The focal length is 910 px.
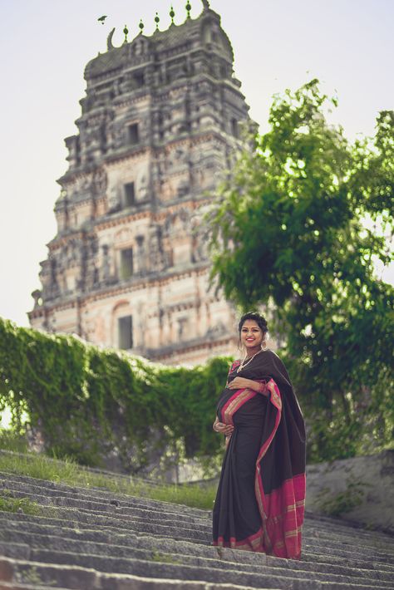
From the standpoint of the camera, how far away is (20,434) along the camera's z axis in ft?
47.0

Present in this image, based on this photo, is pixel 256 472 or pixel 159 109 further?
pixel 159 109

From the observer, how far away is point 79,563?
14.4ft

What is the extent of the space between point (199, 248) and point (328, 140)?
15.3 meters

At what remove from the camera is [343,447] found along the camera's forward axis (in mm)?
16250

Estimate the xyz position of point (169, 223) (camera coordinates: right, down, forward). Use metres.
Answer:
(-1.00, -2.58, 32.66)

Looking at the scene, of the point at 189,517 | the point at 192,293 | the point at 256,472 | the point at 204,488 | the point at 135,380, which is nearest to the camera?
the point at 256,472

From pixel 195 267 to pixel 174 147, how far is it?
5.23 metres

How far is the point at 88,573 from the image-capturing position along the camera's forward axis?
4055 millimetres

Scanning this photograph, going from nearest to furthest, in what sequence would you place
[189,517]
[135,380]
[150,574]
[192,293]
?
[150,574], [189,517], [135,380], [192,293]

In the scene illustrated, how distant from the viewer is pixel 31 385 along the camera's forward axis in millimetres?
14875

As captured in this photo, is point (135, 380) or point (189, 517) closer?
point (189, 517)

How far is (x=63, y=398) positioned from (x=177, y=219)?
57.6ft

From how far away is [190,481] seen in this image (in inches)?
684

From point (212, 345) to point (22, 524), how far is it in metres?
24.8

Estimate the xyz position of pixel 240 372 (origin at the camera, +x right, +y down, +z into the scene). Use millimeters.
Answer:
(336, 599, 7000)

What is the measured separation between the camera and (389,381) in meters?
15.6

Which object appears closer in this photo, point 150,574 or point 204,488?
point 150,574

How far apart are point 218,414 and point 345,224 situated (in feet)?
31.0

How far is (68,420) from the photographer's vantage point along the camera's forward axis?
1562cm

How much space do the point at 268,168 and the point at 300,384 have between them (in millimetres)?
4058

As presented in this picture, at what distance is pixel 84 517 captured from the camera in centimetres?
626

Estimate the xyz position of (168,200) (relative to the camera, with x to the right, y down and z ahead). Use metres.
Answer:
(-1.04, -3.42, 32.97)
